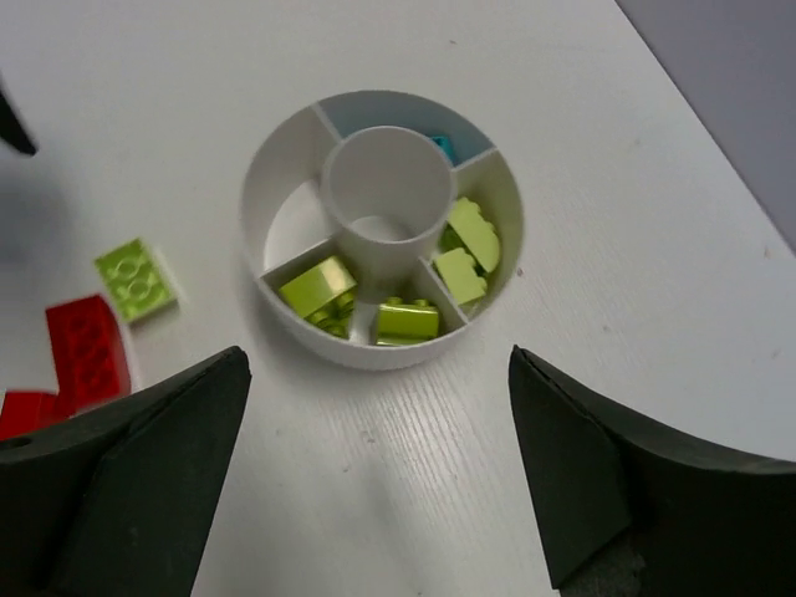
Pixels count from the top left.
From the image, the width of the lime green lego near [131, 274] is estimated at 3 centimetres.
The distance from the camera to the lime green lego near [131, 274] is 30 centimetres.
